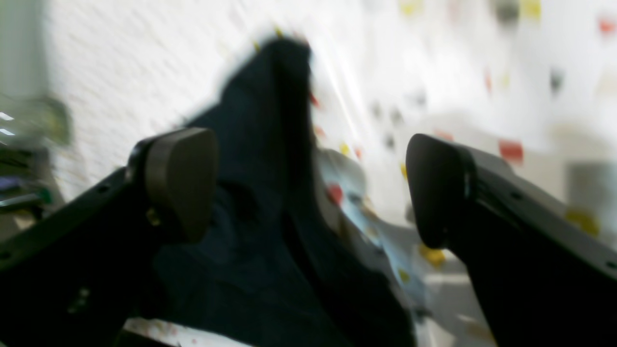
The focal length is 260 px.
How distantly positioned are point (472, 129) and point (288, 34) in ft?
0.378

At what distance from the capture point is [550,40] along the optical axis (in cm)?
9.1

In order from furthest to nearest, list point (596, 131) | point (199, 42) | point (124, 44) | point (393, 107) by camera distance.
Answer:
1. point (124, 44)
2. point (199, 42)
3. point (393, 107)
4. point (596, 131)

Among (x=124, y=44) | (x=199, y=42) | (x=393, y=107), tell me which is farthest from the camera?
(x=124, y=44)

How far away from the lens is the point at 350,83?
0.141 meters

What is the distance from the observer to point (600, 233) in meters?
0.090

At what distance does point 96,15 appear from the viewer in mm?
361

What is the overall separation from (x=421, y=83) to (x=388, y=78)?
16 millimetres

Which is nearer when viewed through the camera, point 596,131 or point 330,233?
point 596,131

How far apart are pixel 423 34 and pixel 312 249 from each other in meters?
0.113

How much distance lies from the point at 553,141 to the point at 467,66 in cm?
4.2

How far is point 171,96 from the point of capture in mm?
264

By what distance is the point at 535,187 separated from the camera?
3.92 inches

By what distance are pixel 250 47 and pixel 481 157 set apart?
157mm

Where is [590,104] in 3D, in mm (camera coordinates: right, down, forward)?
(95, -23, 87)

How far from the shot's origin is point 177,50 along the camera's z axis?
0.243 metres

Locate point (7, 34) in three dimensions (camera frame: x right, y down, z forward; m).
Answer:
(-0.535, -0.247, 0.455)

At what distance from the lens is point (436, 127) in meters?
0.118

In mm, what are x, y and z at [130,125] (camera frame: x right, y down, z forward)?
(-235, -64, 346)

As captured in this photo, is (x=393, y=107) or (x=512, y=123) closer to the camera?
(x=512, y=123)

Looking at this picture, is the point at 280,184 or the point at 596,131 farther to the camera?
the point at 280,184

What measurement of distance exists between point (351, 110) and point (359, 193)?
0.151 ft

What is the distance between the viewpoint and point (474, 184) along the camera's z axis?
0.066 metres
